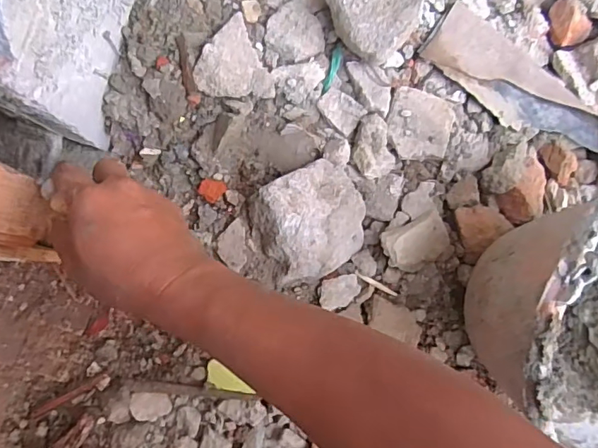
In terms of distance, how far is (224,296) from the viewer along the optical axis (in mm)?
294

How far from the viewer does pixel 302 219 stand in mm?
479

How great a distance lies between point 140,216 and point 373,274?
0.910 feet

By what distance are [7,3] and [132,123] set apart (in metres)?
0.196

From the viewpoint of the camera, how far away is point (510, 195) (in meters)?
0.551

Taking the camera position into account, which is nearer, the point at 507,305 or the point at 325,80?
the point at 507,305

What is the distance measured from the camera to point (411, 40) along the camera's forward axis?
55.6 cm

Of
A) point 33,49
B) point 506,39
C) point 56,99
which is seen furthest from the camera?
point 506,39

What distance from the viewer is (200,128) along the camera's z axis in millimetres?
520

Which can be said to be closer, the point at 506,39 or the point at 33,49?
the point at 33,49

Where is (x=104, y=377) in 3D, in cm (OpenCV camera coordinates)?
(-19.9, 15.9, 52.0)

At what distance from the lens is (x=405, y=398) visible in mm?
226

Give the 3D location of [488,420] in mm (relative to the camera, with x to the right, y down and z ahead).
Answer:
(81, 84, 211)

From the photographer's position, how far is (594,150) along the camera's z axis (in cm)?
59.3

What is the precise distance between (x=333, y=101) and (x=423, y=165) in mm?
122

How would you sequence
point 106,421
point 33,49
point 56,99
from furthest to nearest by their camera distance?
1. point 106,421
2. point 56,99
3. point 33,49

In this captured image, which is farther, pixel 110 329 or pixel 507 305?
pixel 110 329

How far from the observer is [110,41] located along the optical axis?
1.553 feet

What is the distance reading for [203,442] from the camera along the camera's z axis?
50.4cm

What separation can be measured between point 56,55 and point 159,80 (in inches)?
4.57

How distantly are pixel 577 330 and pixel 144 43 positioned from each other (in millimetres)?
507

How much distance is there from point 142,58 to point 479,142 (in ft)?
1.223

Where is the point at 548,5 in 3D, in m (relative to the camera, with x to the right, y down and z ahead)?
(0.309, -0.269, 0.604)
